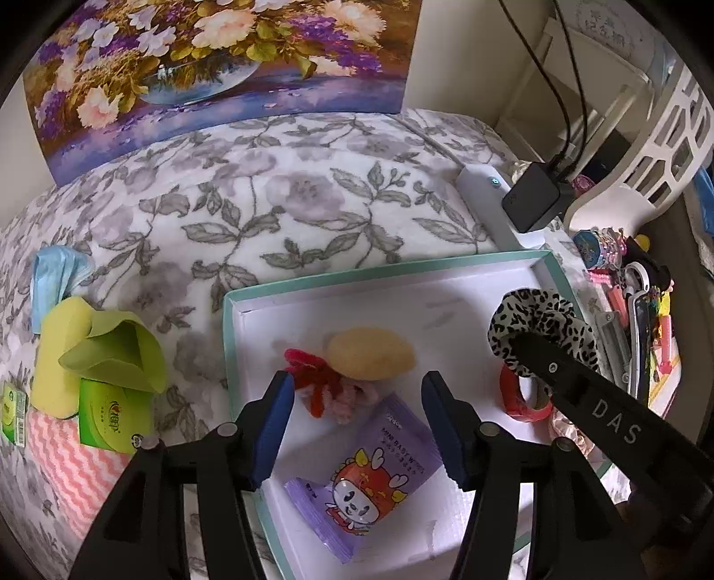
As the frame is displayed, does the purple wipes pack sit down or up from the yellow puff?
down

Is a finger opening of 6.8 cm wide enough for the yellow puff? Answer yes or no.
yes

